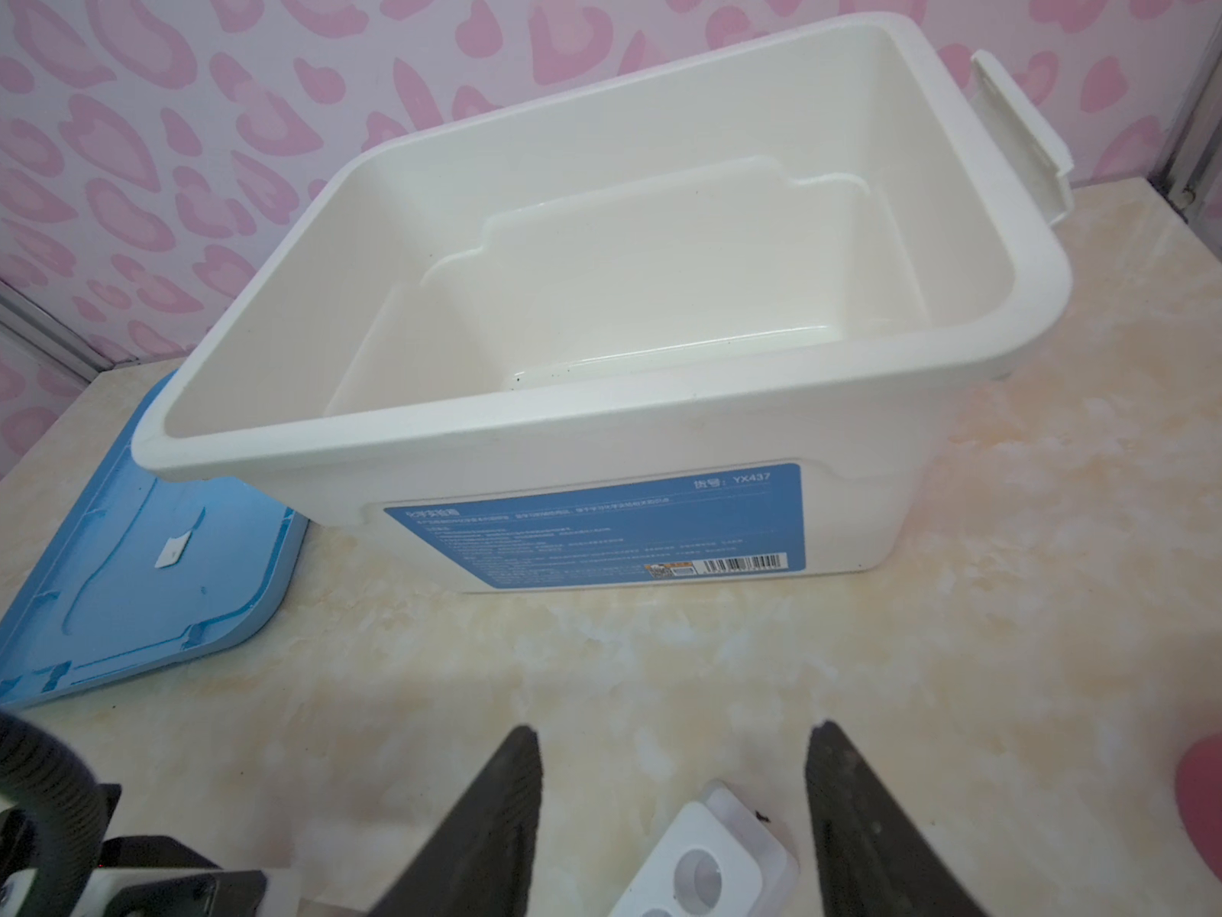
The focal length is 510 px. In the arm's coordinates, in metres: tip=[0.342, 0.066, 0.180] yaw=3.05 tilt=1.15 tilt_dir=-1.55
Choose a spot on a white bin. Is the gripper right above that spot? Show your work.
White bin: pixel (609, 341)
Spot straight below the gripper: (754, 827)
Offset right in the picture ≈ -0.080 m
Offset up in the picture ≈ 0.301 m
Picture right, in the arm's axes = (cos(yaw), sin(yaw)) = (cos(3.05), sin(3.05)) = (-0.996, 0.091)
Picture up, in the arm's axes = (-sin(yaw), cos(yaw)) = (-0.091, -0.996)
Move = offset right × picture right + offset up × picture up = -0.080 × (-0.996, 0.091) + 0.301 × (-0.091, -0.996) = (0.052, -0.307) m
New position = tip + move = (0.342, 0.066) + (0.052, -0.307) = (0.394, -0.241) m
Length of the move = √(0.052² + (-0.307)²) = 0.311 m
Lined up (within 0.02 m)? 0.311 ≥ 0.02, so no
